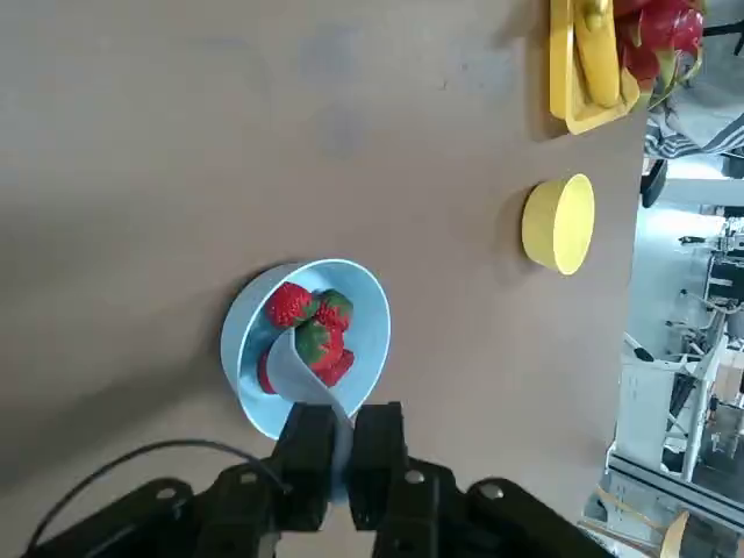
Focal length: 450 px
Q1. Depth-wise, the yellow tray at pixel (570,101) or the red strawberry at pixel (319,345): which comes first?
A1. red strawberry

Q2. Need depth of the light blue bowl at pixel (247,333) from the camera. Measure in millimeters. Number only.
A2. 256

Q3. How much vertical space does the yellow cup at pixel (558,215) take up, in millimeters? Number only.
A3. 48

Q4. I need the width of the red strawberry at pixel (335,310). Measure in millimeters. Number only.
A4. 23

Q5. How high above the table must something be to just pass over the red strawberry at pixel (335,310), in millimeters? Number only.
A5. 36

